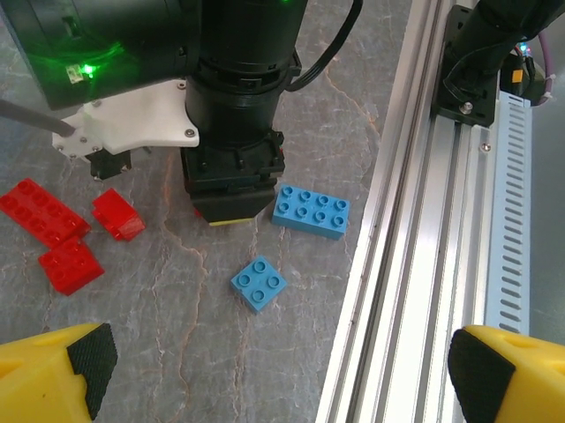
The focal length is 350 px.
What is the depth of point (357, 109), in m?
0.38
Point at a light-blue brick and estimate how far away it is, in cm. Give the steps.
Pixel: (316, 213)
Endpoints: (306, 232), (317, 193)
Apparent span = sqrt((317 - 306)**2 + (232 - 193)**2) = 41 px
Real span ~ 3.6 cm
Distance from the camera = focal length * real span / apparent span = 350 * 3.6 / 41 = 30.7 cm
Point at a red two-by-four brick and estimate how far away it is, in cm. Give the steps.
Pixel: (69, 264)
Endpoints: (58, 246), (83, 285)
Apparent span = sqrt((83 - 58)**2 + (285 - 246)**2) = 46 px
Real span ~ 3.5 cm
Distance from the camera = focal length * real span / apparent span = 350 * 3.5 / 46 = 26.6 cm
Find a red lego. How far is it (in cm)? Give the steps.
Pixel: (36, 211)
Endpoints: (30, 233), (57, 198)
Apparent span = sqrt((57 - 30)**2 + (233 - 198)**2) = 44 px
Real span ~ 3.3 cm
Distance from the camera = focal length * real span / apparent span = 350 * 3.3 / 44 = 26.2 cm
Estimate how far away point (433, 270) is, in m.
0.31
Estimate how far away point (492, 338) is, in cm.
7.9
